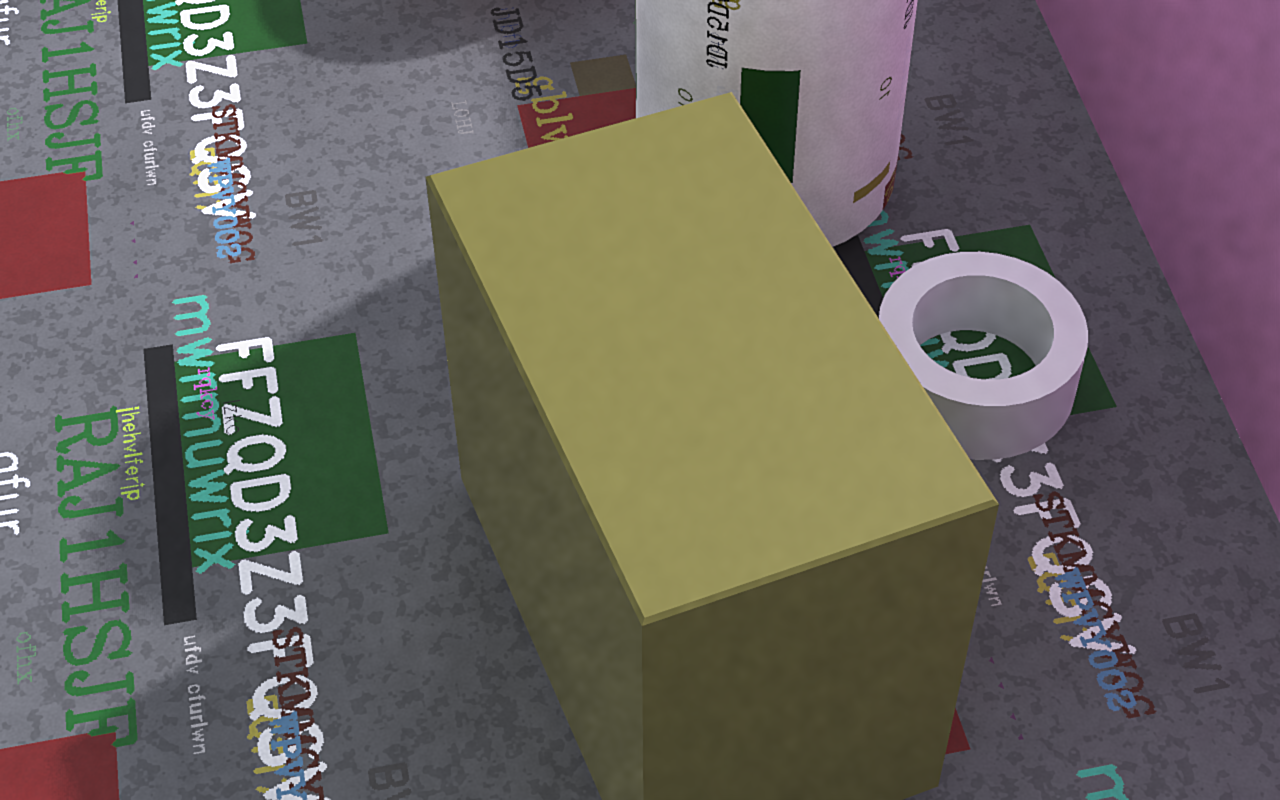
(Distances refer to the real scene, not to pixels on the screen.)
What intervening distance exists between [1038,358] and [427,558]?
0.492 feet

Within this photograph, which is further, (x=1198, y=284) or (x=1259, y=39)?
(x=1198, y=284)

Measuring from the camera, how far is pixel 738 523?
0.329 m

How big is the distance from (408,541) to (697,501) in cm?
12.8

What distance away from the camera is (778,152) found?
0.464 meters

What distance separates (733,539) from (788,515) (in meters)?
0.010

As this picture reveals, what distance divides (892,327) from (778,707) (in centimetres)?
13.0

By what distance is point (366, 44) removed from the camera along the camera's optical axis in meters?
0.552

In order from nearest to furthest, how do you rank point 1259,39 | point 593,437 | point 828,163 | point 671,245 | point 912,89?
point 593,437 → point 671,245 → point 1259,39 → point 828,163 → point 912,89

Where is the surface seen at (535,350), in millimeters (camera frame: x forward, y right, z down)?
(353, -18, -9)

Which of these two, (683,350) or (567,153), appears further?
(567,153)

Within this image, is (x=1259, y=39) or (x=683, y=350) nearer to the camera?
(x=683, y=350)

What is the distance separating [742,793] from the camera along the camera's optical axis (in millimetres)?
373

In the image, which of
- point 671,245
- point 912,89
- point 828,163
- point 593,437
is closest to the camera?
point 593,437

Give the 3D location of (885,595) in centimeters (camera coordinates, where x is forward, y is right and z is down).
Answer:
(34.0, 4.1, 3.3)

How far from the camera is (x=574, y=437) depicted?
34.1cm

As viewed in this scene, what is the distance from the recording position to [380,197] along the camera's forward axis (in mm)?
514

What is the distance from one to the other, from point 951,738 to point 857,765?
0.036 m

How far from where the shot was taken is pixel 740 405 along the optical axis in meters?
0.345

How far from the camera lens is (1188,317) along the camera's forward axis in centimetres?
48.2

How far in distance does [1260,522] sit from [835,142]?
0.419ft

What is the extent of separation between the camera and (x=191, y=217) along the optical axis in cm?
50.9

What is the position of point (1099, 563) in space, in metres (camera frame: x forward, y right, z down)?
(0.439, 0.100, 0.036)
